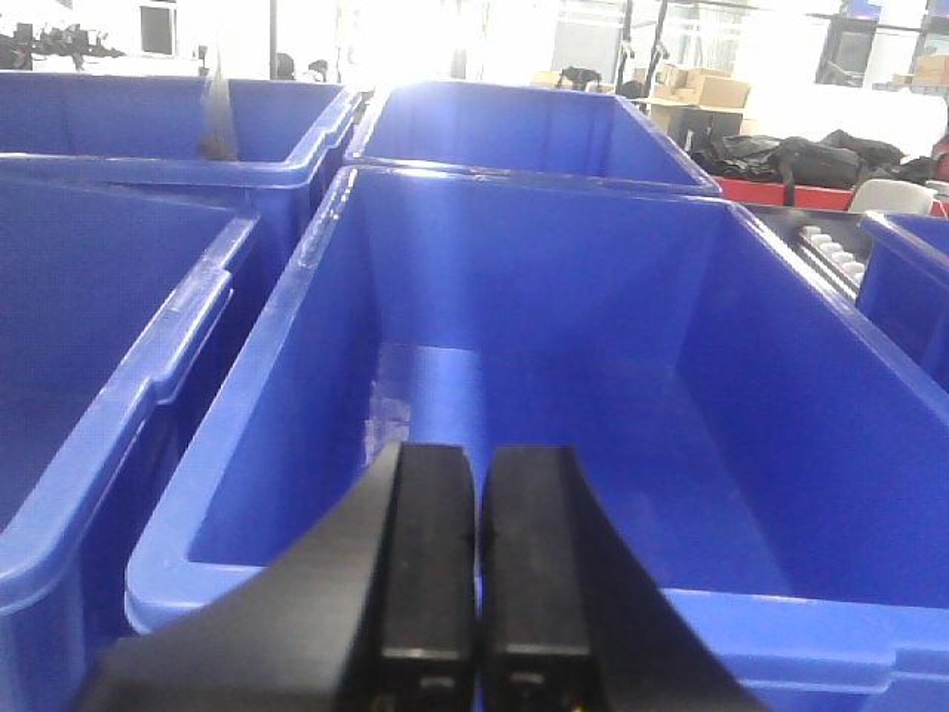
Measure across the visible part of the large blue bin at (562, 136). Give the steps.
Actual size ≈ 33.7 cm
Edges: (364, 119), (678, 147)
Size in the image = √((678 − 364)² + (147 − 119)²) = 315 px
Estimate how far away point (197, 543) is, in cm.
24.2
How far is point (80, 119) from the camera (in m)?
0.803
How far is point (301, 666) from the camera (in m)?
0.061
